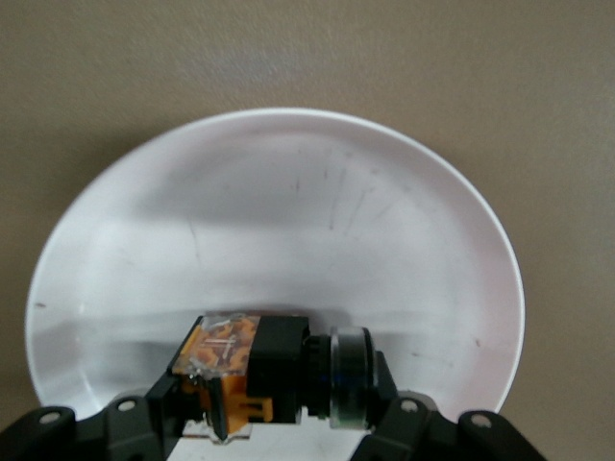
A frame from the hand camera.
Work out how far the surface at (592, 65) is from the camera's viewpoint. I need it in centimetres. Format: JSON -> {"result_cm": 13.6}
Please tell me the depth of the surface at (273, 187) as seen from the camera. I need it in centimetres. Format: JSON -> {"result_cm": 13.8}
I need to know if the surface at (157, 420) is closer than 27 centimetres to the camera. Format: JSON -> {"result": true}
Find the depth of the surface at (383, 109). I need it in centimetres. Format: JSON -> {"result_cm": 13.5}
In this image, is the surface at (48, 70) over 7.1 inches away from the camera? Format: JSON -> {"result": false}
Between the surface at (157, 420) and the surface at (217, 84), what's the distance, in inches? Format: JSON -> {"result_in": 4.4}
